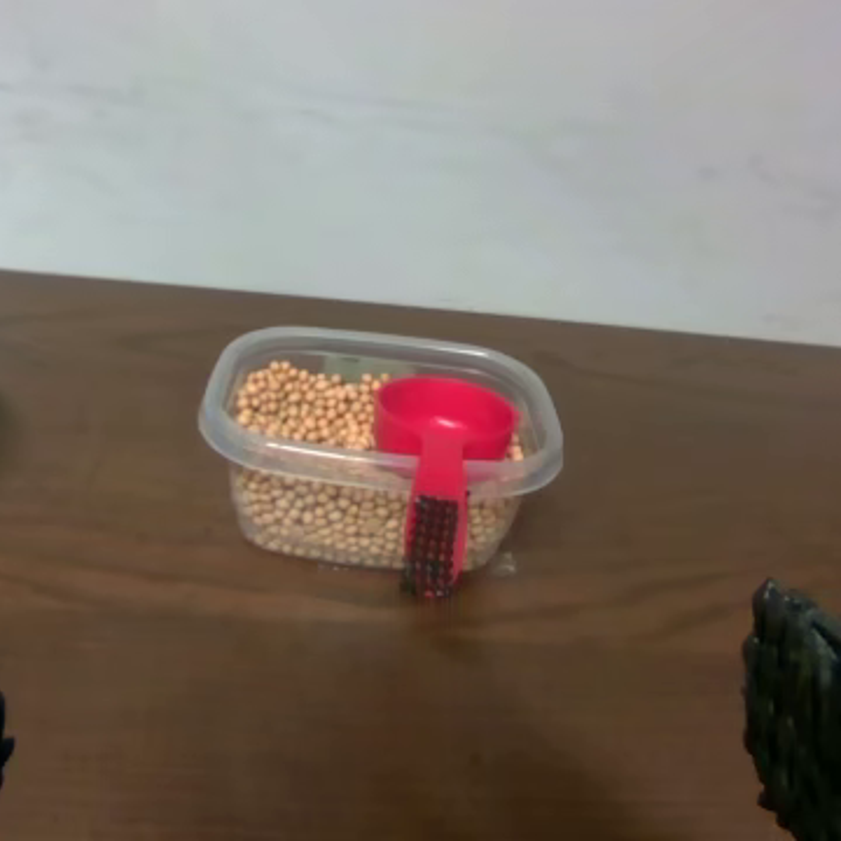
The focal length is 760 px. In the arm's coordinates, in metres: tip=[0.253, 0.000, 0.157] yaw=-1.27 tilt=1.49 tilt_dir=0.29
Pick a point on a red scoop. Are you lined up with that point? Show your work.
Red scoop: at (466, 409)
Spot straight below the gripper: below the picture
Offset right in the picture ≈ 0.063 m
Offset up in the picture ≈ 0.247 m
Picture right, in the arm's axes = (cos(yaw), sin(yaw)) = (cos(-1.27), sin(-1.27)) = (0.296, -0.955)
Picture up, in the arm's axes = (-sin(yaw), cos(yaw)) = (0.955, 0.296)
Move = offset right × picture right + offset up × picture up = 0.063 × (0.296, -0.955) + 0.247 × (0.955, 0.296) = (0.255, 0.013) m
Goal = tip + move = (0.253, 0.000) + (0.255, 0.013) = (0.508, 0.013) m
Distance to move = √(0.255² + 0.013²) = 0.255 m
Lined up (within 0.02 m)? 0.255 ≥ 0.02, so no
